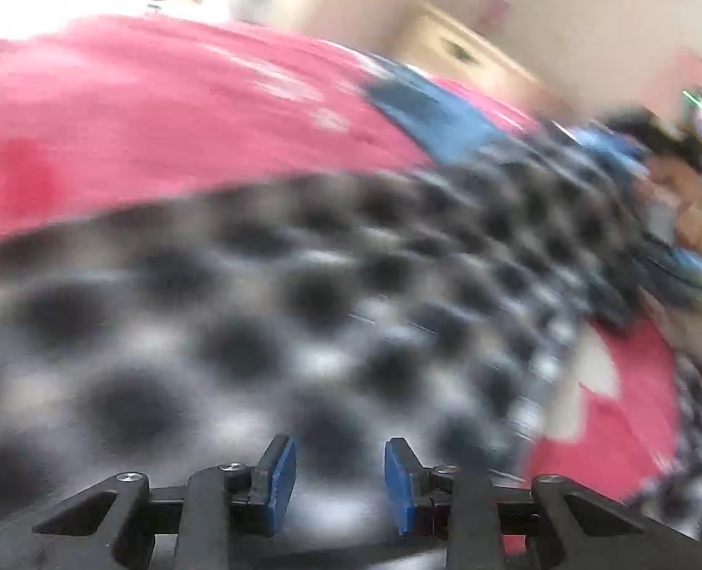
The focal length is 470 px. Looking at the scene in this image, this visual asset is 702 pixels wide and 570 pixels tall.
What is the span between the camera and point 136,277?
21.2cm

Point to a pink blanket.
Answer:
(163,108)

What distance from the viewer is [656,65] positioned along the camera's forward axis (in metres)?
1.333

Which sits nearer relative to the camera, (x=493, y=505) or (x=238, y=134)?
(x=493, y=505)

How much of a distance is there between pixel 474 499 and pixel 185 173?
0.269 m

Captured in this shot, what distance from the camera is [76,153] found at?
253mm

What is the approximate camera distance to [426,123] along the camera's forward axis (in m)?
0.552

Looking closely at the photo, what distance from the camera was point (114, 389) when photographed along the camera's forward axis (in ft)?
0.538

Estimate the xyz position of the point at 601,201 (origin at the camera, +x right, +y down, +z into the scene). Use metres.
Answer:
(0.312, -0.112, 0.531)

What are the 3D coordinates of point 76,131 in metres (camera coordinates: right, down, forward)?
(-0.179, -0.107, 0.266)

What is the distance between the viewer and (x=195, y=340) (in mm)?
198

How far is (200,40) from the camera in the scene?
17.48 inches

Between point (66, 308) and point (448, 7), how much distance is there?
1933 millimetres

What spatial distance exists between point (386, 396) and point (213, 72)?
34.3 centimetres

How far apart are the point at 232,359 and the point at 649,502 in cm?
30.5

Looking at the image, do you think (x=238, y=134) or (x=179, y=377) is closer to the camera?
(x=179, y=377)

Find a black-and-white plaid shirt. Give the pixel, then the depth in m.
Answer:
(226,327), 0.212 m

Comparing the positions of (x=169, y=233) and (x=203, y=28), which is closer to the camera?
(x=169, y=233)

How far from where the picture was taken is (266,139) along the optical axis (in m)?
0.364
